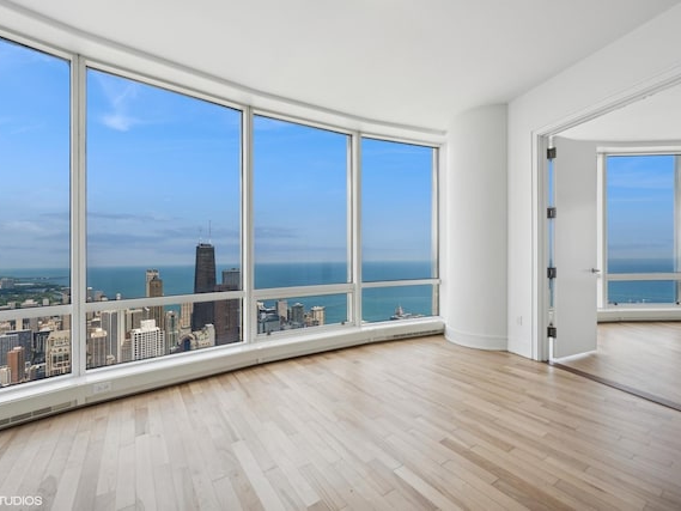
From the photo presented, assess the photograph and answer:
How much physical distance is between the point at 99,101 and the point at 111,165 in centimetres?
58

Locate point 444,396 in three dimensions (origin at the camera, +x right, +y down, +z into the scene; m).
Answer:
(0.89, 1.21, 2.79)

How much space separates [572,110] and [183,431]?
175 inches

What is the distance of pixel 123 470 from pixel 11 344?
155 centimetres

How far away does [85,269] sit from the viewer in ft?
8.83

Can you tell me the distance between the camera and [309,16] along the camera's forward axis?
2.40m

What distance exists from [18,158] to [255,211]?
2.07 metres

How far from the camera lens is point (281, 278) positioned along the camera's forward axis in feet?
13.0

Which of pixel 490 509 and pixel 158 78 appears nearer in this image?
pixel 490 509

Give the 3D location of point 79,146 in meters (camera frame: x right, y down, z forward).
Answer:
(-2.26, -0.94, 2.66)

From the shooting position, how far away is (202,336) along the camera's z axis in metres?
3.40

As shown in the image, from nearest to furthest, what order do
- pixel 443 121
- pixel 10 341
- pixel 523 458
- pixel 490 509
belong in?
pixel 490 509 < pixel 523 458 < pixel 10 341 < pixel 443 121

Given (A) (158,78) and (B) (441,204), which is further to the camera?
(B) (441,204)

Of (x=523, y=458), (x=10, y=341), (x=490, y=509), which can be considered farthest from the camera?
(x=10, y=341)

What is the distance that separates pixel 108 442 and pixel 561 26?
454 cm

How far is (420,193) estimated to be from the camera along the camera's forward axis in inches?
201

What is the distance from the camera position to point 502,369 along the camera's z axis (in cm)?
346

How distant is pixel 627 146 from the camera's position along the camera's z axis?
546 centimetres

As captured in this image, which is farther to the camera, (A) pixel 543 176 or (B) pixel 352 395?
(A) pixel 543 176

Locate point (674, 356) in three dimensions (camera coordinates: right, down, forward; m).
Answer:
(3.83, 1.16, 3.86)

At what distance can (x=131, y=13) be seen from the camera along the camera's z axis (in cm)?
231

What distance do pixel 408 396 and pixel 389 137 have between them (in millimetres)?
3635

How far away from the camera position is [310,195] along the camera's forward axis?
4.29m
